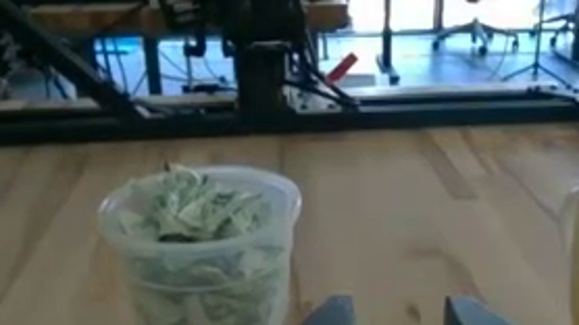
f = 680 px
Is the spot at pixel <57, 63> at a shallower depth than the spot at pixel <7, 232>? (Y/N) N
what's the real distance the spot at pixel <7, 232> to the spot at pixel <471, 142>
No need to be exact. 45 centimeters
Would the spot at pixel <536, 188> be farther from the viewpoint than the spot at pixel <332, 80>? (Y/N) N
Range to the spot at pixel <128, 121>? No need to be exact. 75 centimeters
Estimate the distance between the camera and the spot at pixel <105, 76>. No need to be exact. 74 centimeters
Tell me how far into the scene the spot at pixel <471, 142> sits, measured from the camera. No need to be exact. 70 centimeters
